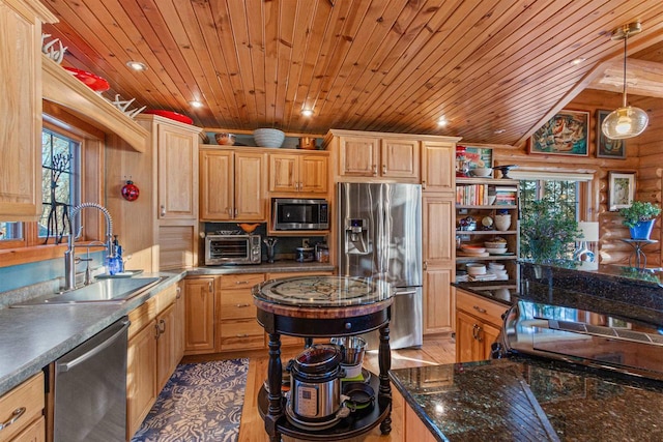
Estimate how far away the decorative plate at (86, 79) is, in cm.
197.8
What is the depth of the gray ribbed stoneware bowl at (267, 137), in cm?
337.9
